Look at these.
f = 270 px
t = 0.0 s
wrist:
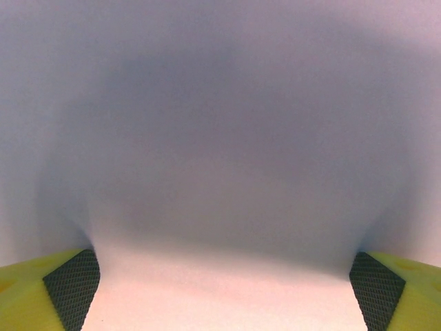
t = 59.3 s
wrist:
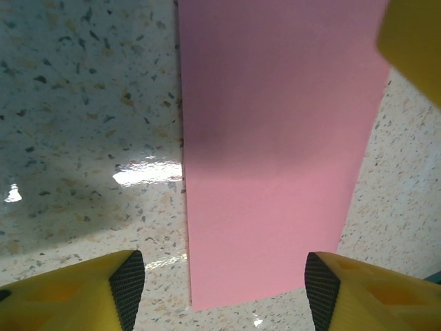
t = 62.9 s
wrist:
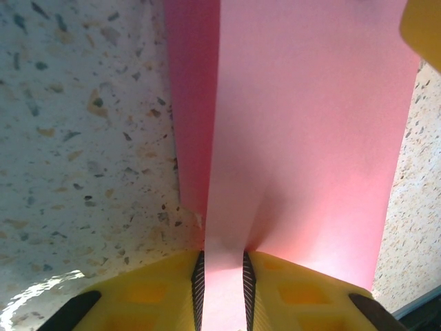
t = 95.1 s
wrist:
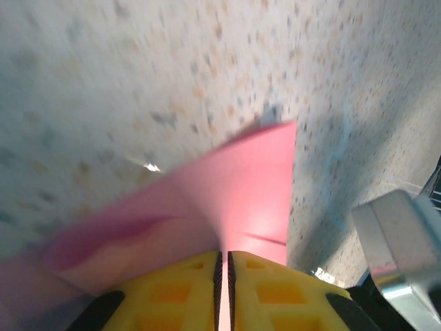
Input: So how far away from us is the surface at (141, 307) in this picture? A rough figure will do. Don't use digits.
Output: six centimetres
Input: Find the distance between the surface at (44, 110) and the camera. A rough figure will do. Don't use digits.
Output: four centimetres
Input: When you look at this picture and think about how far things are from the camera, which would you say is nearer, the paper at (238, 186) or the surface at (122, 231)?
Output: the surface at (122, 231)
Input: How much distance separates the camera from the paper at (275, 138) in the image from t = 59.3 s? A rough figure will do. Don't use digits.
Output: twelve centimetres
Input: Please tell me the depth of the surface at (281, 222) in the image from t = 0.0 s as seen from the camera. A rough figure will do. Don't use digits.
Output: nine centimetres
